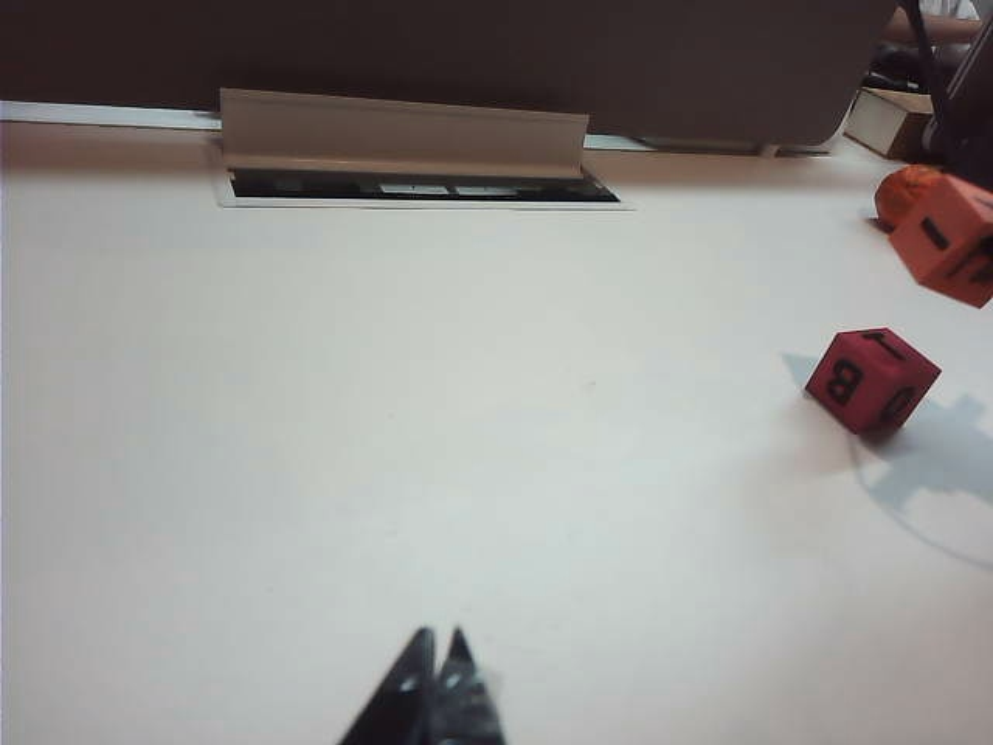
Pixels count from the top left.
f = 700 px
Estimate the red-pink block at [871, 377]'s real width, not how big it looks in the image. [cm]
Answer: Roughly 7.2 cm.
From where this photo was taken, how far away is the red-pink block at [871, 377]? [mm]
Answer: About 465 mm from the camera.
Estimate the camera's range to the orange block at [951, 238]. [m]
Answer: Its depth is about 0.411 m.
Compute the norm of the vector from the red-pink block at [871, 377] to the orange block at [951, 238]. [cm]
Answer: That's roughly 10.0 cm.
